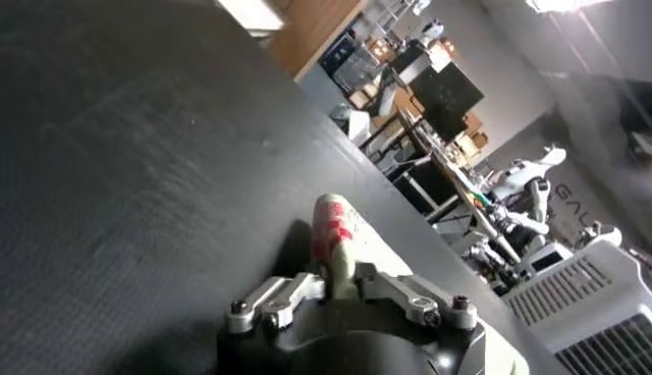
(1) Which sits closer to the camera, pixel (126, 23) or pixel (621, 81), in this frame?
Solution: pixel (126, 23)
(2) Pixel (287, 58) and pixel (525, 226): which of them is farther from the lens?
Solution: pixel (525, 226)
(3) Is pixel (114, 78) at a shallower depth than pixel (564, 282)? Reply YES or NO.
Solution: YES
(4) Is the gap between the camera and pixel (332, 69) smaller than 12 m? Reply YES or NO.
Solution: YES
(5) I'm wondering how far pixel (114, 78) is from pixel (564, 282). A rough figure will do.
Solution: 1.7 m
